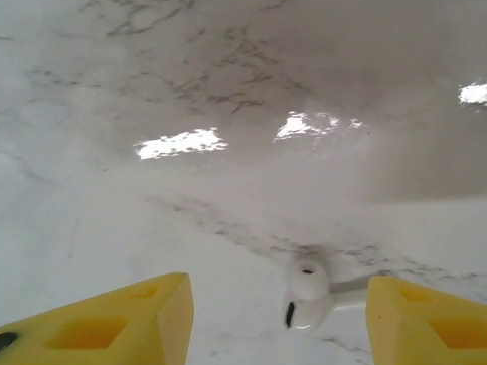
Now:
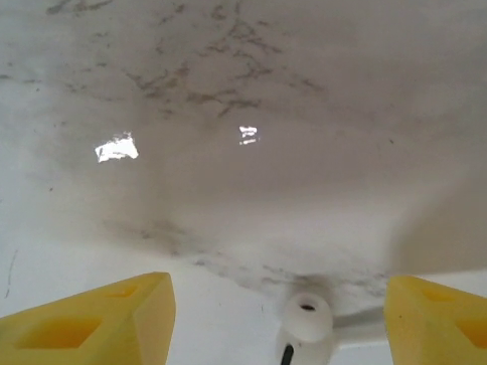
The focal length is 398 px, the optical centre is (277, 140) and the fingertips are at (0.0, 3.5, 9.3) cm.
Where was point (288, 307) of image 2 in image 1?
[292, 272]
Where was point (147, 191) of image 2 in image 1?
[179, 172]
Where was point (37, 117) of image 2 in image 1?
[97, 113]
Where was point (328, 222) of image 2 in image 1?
[323, 200]
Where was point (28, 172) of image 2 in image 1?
[89, 156]
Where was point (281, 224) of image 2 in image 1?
[284, 201]
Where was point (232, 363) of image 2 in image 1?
[248, 322]
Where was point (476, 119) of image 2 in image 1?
[435, 114]
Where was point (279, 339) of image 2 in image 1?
[283, 296]
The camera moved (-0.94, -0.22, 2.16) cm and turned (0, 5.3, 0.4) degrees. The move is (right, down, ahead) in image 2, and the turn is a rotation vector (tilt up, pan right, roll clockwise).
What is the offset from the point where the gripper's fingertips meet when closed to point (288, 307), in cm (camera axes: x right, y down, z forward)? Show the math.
Match in image 1: (292, 272)
Lens distortion: small
Corrected for the turn = (292, 272) rotated by (0, -5.3, -0.4) degrees = (256, 272)
Shift in y = 272 - 307 = -35 px
Pixels from centre = 272 - 140 = 132 px
Depth = (focal length × move down - pixels from centre × move ahead) / shift = (398 × (-0.22) - 132 × 2.16) / (-35) = (-87.56 - 285.12) / (-35) = -372.68 / (-35) = 10.6 cm
Right of the camera = (x - centre x) × depth / focal length = (288 - 277) × 10.6 / 398 = 0.3 cm
Down from the camera = (y - centre y) × depth / focal length = (307 - 140) × 10.6 / 398 = 4.4 cm
From the fingertips = (right, down, depth) - fingertips = (0.3, 4.4, 10.6) - (0.0, 3.5, 9.3) = (0.3, 0.9, 1.3) cm
Would closing now pinch that exact spot? maybe
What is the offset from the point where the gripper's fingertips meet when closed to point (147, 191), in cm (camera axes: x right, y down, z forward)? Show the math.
Match in image 1: (179, 172)
Lens distortion: small
Corrected for the turn = (179, 172) rotated by (0, -5.3, -0.4) degrees = (139, 174)
Shift in y = 174 - 191 = -17 px
Pixels from centre = 174 - 140 = 34 px
Depth = (focal length × move down - pixels from centre × move ahead) / shift = (398 × (-0.22) - 34 × 2.16) / (-17) = (-87.56 - 73.44) / (-17) = -161 / (-17) = 9.5 cm
Right of the camera = (x - centre x) × depth / focal length = (147 - 277) × 9.5 / 398 = -3.1 cm
Down from the camera = (y - centre y) × depth / focal length = (191 - 140) × 9.5 / 398 = 1.2 cm
From the fingertips = (right, down, depth) - fingertips = (-3.1, 1.2, 9.5) - (0.0, 3.5, 9.3) = (-3.1, -2.3, 0.2) cm
Would closing now pinch that exact spot? no
